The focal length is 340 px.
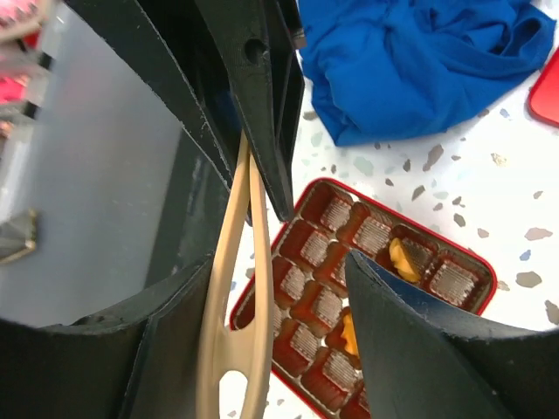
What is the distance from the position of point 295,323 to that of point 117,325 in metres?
0.31

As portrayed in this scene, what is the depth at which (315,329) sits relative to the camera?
13.76 inches

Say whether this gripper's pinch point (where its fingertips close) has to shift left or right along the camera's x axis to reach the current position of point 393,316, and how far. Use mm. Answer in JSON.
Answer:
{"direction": "right", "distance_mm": 29}

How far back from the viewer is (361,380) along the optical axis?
1.063ft

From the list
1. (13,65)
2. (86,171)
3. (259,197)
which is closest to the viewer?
(259,197)

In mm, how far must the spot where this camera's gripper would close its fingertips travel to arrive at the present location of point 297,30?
110

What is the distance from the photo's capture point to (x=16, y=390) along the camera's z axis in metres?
0.04

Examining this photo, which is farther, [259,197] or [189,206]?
[189,206]

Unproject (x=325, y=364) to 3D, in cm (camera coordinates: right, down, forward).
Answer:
(3.9, 14.9, 34.1)

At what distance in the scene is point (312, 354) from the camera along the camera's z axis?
0.35m

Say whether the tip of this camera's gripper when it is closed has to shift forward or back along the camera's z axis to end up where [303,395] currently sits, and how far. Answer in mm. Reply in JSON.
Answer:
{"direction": "forward", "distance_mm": 149}

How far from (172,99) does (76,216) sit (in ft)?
1.74

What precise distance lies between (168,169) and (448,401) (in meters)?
0.49

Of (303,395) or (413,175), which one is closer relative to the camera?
(303,395)

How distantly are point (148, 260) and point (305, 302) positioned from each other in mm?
242

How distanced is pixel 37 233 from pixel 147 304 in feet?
2.16

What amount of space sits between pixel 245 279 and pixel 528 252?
28.8cm

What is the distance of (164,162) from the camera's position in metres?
0.50

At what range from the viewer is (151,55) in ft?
0.40

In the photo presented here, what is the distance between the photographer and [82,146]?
0.60 meters

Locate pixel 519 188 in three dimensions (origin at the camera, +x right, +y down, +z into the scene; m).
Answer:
(0.212, -0.024, 0.310)

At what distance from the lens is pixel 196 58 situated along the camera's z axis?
0.14 metres

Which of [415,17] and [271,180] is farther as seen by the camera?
[415,17]

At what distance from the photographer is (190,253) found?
0.45 meters

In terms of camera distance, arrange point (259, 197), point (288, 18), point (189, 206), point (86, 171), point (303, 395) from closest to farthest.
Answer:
point (259, 197) → point (288, 18) → point (303, 395) → point (189, 206) → point (86, 171)

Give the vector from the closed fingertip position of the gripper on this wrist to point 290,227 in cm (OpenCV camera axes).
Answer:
(0.5, -0.5, 19.3)

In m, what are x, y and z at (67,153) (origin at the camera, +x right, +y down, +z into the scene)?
(-0.397, -0.112, 0.617)
